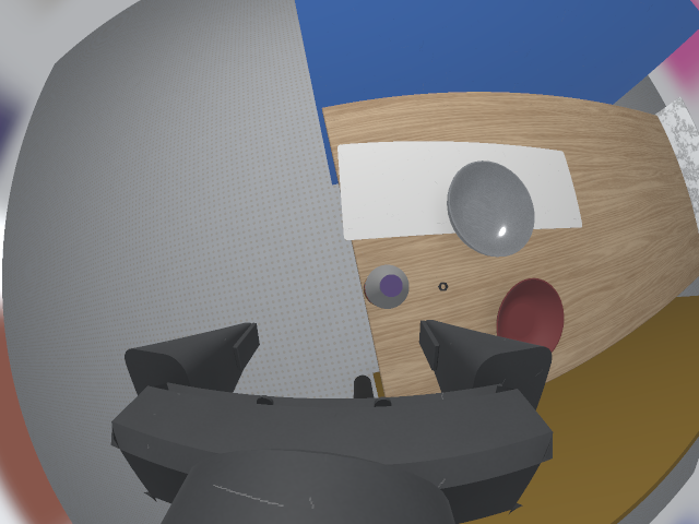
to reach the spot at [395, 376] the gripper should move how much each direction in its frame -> Right: 89 millimetres, down: 239 millimetres, forward: 311 millimetres
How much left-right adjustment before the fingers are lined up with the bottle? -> Right: 53 millimetres
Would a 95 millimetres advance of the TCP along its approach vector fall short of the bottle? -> Yes
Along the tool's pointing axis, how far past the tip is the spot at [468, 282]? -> 364 millimetres
